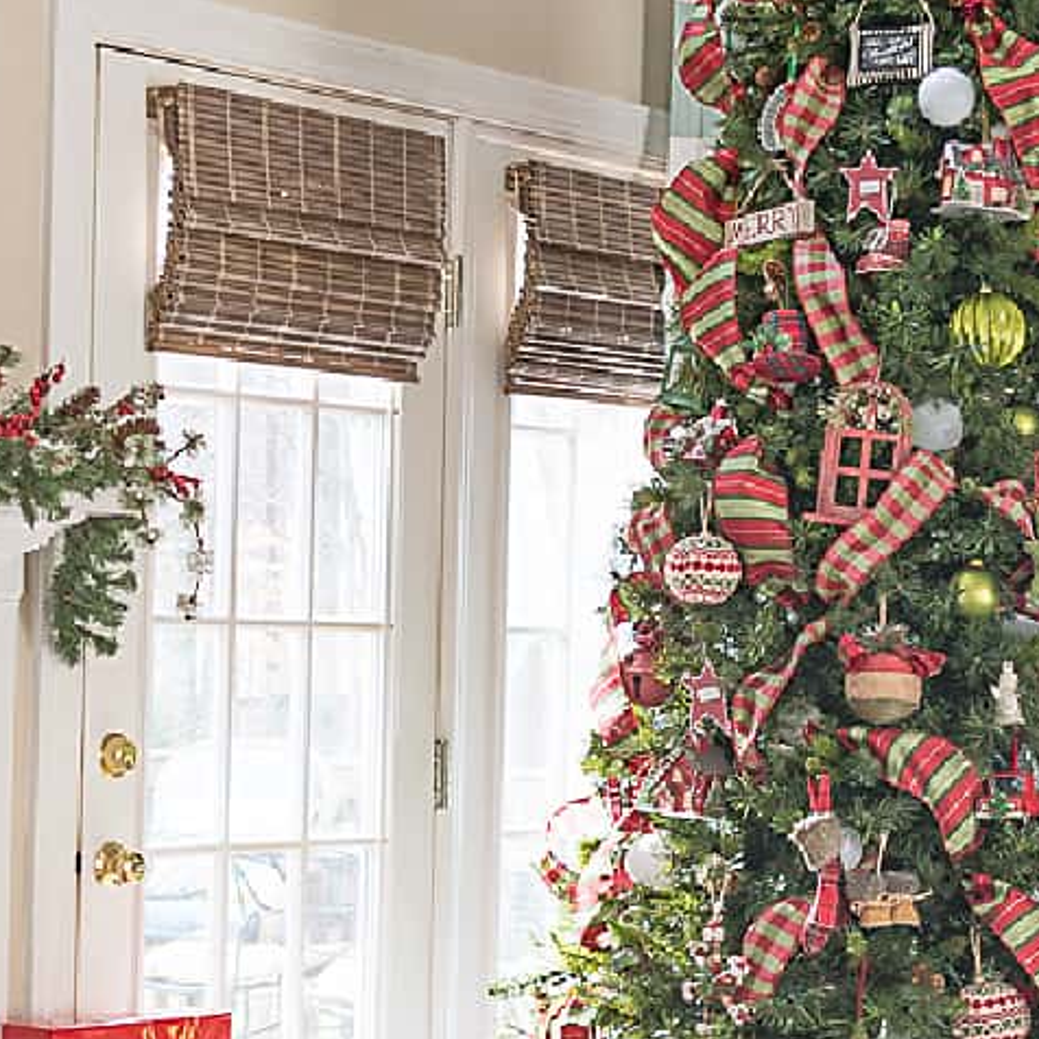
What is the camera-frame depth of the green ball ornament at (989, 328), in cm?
325.6
